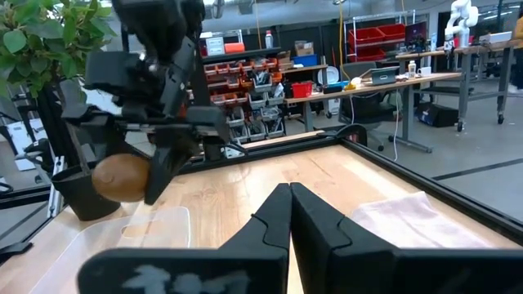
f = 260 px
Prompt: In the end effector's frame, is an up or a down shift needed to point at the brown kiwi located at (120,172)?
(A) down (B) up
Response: (A) down

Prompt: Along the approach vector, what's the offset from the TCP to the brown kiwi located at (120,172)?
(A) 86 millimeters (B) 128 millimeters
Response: (B) 128 millimeters

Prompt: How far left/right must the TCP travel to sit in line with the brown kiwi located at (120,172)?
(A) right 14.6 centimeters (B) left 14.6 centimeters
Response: (B) left 14.6 centimeters

